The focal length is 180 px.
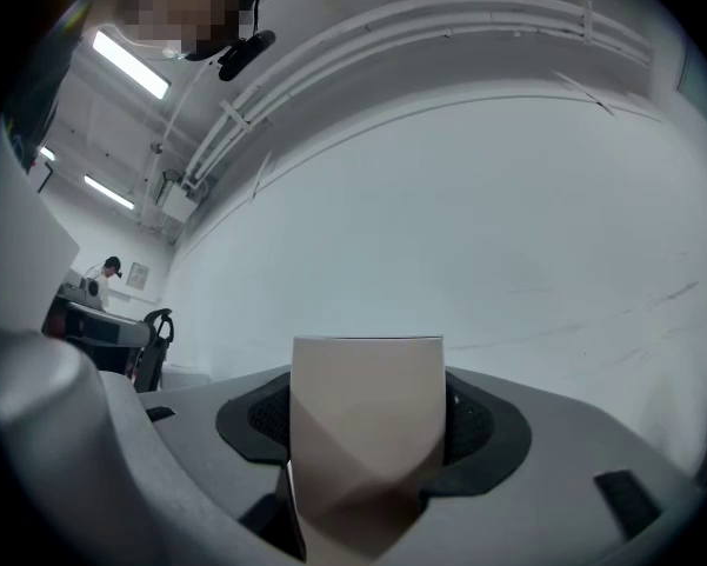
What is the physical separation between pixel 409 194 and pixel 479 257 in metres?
0.303

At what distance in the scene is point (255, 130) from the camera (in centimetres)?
173.4

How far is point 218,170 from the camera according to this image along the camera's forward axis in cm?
212.0

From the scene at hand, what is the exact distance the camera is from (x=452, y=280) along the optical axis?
39.5 cm

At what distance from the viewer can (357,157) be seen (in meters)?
0.737

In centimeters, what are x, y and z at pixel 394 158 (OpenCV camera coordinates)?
(16.2, -50.6, 61.7)

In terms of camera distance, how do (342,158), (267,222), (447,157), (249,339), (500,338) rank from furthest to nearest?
(267,222) → (342,158) → (249,339) → (447,157) → (500,338)

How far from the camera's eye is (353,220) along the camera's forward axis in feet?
2.016

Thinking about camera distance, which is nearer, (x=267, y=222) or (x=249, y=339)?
(x=249, y=339)

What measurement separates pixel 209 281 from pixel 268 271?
2.737 feet

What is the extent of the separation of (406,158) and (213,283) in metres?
1.445

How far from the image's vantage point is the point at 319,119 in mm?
1280

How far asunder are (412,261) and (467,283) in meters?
0.153

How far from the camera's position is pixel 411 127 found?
637 mm

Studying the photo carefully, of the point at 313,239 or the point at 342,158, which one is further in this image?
the point at 342,158

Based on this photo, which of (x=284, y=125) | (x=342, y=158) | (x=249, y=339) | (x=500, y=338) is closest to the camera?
(x=500, y=338)

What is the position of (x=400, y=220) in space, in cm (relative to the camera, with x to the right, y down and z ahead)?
(14.4, -19.3, 51.8)

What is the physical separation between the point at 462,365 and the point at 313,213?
0.764 metres

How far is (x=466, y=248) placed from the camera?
0.398 m

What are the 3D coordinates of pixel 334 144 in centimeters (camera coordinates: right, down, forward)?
(-11.9, -80.8, 87.6)

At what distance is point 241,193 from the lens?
1.588 m

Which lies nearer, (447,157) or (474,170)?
(474,170)

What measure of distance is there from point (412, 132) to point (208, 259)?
180.0 cm
